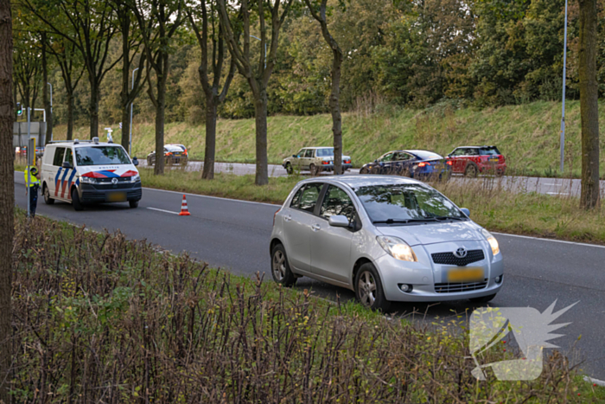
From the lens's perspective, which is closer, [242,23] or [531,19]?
[242,23]

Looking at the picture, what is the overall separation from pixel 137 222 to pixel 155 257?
28.3 ft

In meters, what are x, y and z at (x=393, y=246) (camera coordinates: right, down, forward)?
(1.00, 0.48, 7.03)

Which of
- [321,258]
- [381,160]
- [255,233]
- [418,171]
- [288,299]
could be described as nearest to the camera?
[288,299]

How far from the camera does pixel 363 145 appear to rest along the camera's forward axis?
46719 millimetres

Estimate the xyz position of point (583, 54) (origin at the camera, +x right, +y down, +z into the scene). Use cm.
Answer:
(621, -324, 1412)

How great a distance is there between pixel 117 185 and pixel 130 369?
1585 cm

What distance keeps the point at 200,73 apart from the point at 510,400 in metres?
25.4

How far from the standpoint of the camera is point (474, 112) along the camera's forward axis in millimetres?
44406

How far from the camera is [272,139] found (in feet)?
187

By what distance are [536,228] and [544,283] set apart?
4858 millimetres

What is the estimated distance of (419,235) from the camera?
7.14 m

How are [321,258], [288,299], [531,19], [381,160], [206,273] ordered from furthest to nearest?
[531,19]
[381,160]
[321,258]
[206,273]
[288,299]

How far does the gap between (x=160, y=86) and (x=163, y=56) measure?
160 cm

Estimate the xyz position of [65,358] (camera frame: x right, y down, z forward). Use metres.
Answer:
(-1.45, 0.96, 3.92)

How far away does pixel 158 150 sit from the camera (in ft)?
100

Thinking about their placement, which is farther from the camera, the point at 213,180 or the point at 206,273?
the point at 213,180

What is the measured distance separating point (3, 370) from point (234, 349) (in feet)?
4.62

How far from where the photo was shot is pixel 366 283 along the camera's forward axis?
720cm

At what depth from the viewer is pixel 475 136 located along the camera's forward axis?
4138cm

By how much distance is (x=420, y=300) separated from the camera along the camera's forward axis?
683 cm

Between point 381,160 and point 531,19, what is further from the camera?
point 531,19

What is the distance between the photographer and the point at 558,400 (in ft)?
11.5
